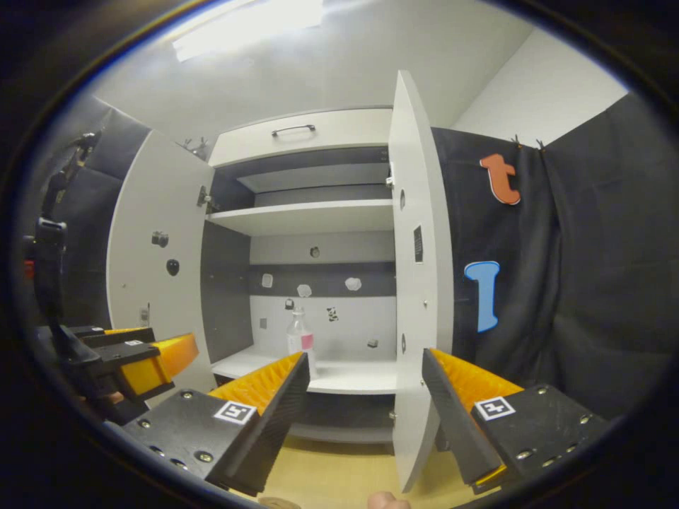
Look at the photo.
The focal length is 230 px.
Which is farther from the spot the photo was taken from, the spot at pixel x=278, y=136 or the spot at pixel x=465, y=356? The spot at pixel x=465, y=356.
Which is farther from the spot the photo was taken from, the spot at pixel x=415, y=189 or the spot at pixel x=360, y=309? The spot at pixel x=360, y=309.
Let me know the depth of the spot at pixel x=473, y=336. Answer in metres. 0.71 meters.
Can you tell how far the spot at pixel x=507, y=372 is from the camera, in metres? 0.66 meters.
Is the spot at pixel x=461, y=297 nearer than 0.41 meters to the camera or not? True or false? False.
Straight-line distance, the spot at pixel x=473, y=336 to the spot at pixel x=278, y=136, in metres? 1.01 meters.
